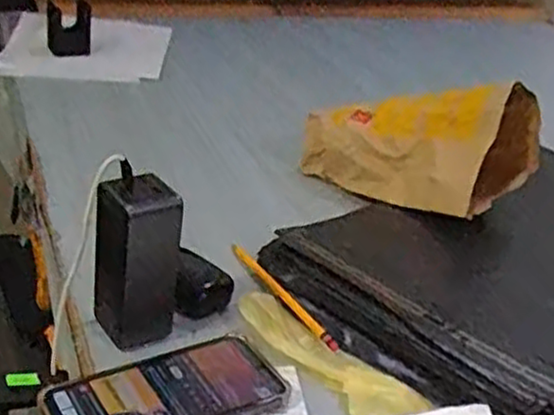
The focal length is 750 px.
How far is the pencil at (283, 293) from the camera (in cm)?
65.1
